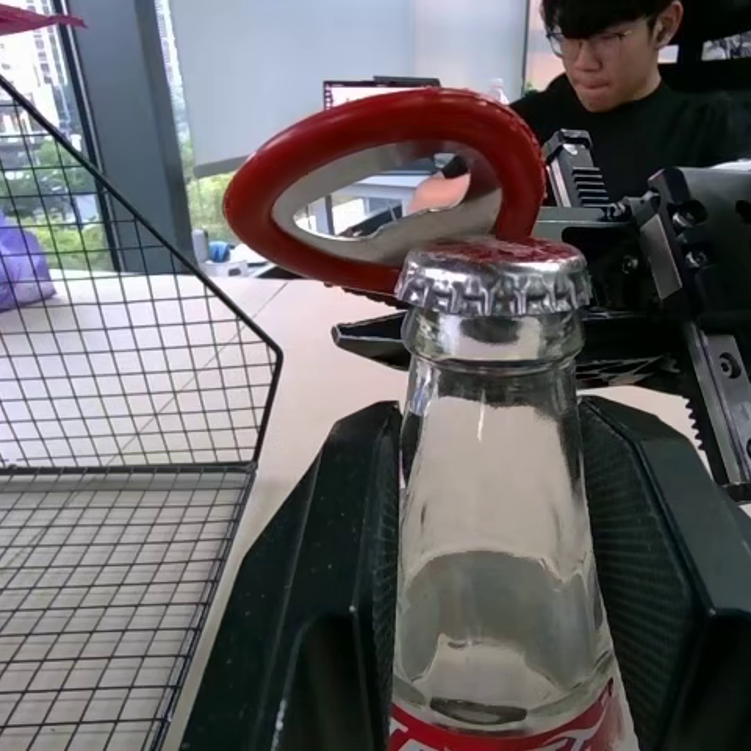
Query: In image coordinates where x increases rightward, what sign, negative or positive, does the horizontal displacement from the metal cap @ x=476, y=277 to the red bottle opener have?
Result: negative
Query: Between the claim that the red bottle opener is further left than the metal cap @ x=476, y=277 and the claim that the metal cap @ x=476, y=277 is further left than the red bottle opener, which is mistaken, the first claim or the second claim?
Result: the second claim
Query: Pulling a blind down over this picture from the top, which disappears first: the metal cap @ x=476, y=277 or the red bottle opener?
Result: the red bottle opener
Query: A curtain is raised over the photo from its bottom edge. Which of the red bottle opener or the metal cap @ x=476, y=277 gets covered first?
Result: the metal cap
